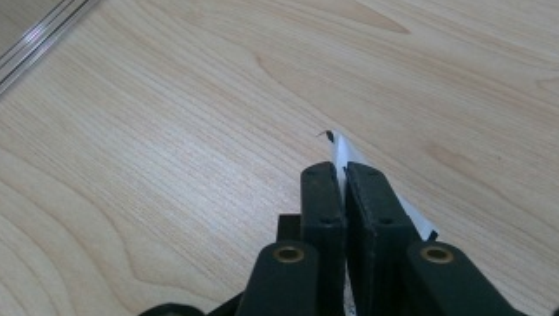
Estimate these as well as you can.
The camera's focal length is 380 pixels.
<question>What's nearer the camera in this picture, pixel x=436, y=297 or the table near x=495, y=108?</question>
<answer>pixel x=436, y=297</answer>
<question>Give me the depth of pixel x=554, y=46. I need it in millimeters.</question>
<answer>about 173 mm</answer>
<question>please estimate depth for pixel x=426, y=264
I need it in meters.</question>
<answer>about 0.066 m</answer>
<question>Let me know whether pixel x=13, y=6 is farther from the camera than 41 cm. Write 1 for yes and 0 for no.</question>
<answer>0</answer>
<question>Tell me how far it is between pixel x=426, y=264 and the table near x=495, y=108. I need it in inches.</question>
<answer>about 4.9 in</answer>
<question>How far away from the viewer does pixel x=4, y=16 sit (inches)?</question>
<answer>about 8.6 in</answer>
